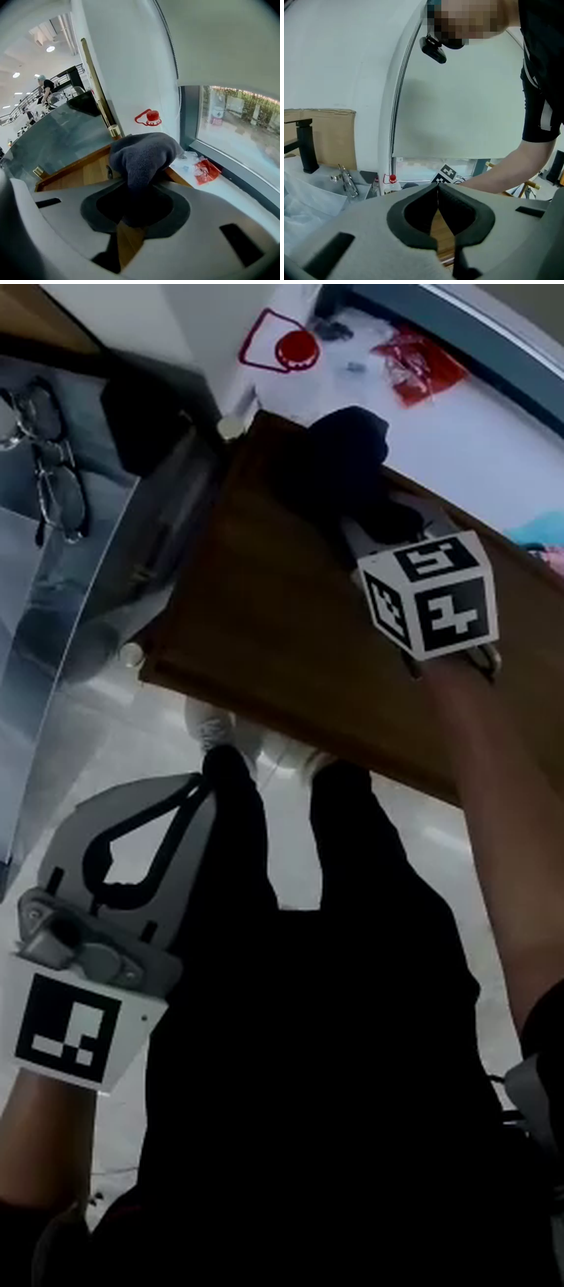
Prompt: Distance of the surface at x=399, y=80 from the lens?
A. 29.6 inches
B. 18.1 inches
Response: B. 18.1 inches

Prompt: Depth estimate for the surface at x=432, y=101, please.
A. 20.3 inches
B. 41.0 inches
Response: A. 20.3 inches

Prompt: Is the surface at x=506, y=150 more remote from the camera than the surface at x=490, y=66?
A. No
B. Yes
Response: B. Yes

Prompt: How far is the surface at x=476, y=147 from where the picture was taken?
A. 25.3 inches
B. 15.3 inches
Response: A. 25.3 inches

